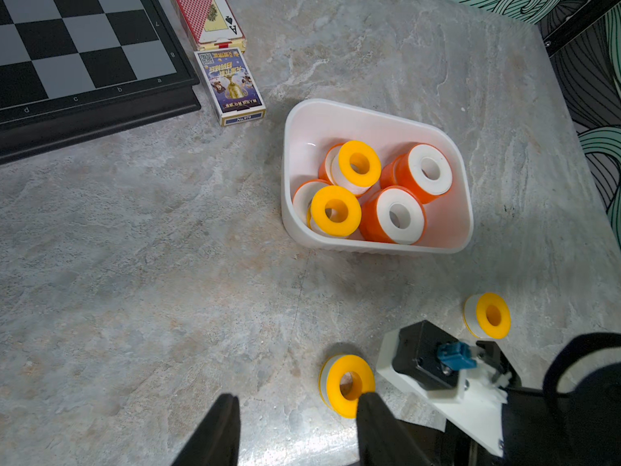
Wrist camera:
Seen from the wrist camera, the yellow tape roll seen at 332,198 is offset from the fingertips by 3.9cm to the right.
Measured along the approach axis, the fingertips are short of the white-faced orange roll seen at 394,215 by 26.7cm.
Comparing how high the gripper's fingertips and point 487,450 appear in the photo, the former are higher.
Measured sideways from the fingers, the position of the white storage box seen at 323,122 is 3.2cm to the right.
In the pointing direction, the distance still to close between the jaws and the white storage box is 31.5cm.
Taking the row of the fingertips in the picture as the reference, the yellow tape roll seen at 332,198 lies above it.
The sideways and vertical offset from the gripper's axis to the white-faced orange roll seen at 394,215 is 12.3cm to the right and 3.5cm down.
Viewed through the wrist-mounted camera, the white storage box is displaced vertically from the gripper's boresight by 6.5cm up.
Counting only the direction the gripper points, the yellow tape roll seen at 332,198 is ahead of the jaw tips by 24.7cm.
